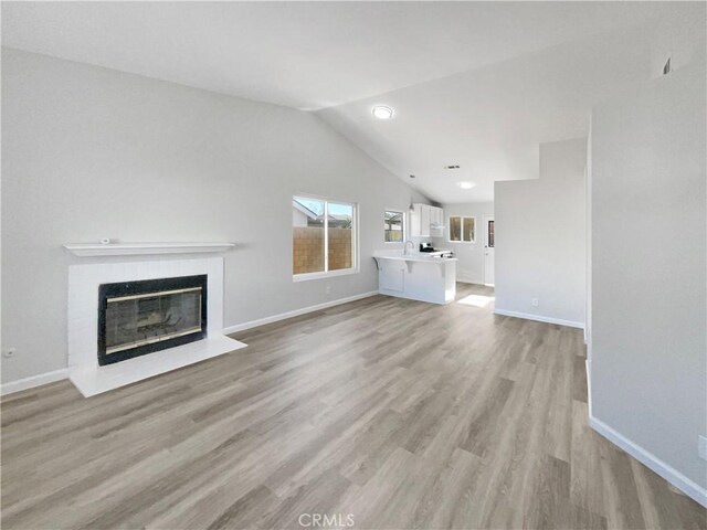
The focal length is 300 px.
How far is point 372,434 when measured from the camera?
194 centimetres

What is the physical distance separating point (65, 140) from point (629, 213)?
4410mm

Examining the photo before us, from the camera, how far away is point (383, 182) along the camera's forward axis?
6.50 m

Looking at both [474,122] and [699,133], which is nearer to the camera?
[699,133]

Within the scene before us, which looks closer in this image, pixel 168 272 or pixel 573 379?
pixel 573 379

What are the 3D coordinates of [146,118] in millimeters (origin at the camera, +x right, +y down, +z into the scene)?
(-2176, -1538, 3115)

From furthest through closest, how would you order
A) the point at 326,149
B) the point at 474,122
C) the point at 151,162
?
1. the point at 326,149
2. the point at 474,122
3. the point at 151,162

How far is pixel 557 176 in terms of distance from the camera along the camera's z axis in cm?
429

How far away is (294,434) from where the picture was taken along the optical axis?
1.95m

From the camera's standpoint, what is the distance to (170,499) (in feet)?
4.76

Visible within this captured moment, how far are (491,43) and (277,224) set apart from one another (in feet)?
10.7

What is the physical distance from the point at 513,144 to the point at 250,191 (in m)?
3.96

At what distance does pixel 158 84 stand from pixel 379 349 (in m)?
3.77

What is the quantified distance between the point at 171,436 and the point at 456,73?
4105mm

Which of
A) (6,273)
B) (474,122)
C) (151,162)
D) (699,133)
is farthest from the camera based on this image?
(474,122)

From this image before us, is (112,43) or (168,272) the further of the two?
(168,272)

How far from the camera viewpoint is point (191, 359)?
3105mm

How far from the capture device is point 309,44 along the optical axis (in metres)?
2.63

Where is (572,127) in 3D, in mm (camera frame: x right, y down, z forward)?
(2809, -1762, 3799)

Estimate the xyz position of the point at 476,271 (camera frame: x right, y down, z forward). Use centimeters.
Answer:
(339, 17, 816)

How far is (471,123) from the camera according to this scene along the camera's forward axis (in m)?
4.15

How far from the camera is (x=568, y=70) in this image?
287cm

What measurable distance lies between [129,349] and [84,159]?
1.91m
